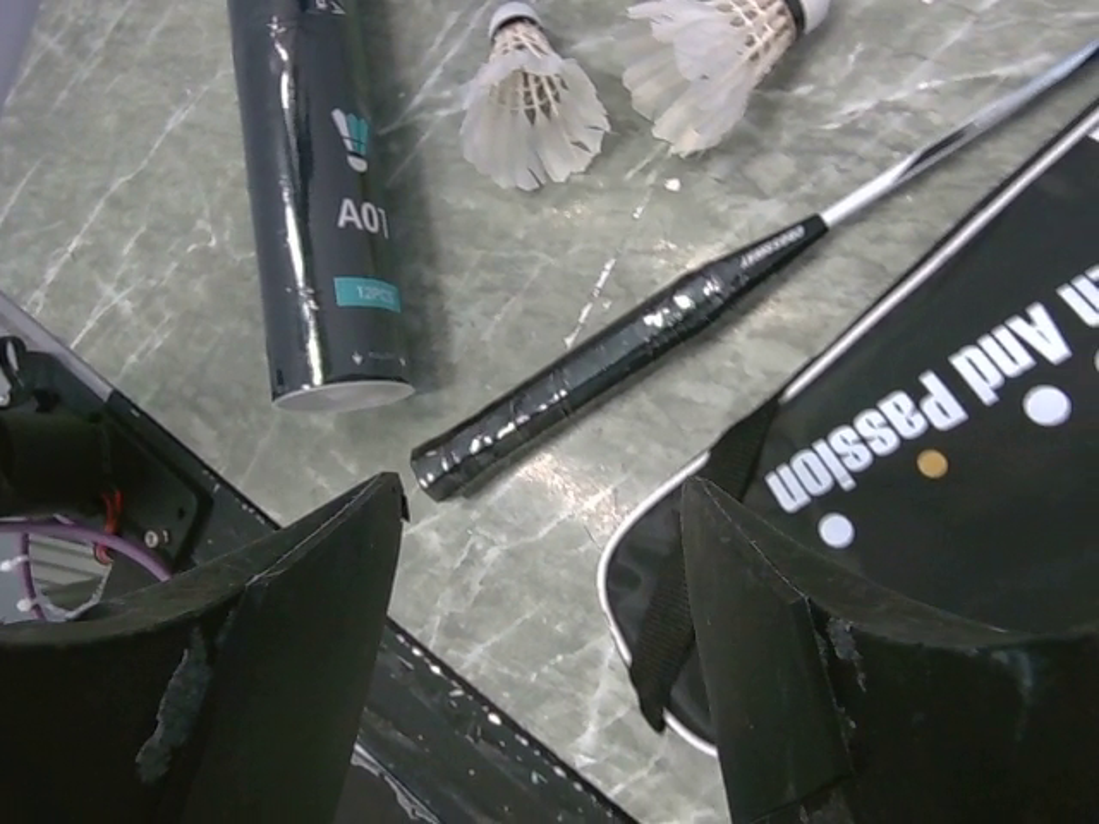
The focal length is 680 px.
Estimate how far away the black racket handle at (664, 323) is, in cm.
29.2
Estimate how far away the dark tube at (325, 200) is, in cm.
32.2
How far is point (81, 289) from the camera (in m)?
0.459
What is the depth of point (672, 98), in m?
0.300
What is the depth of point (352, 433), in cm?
36.4
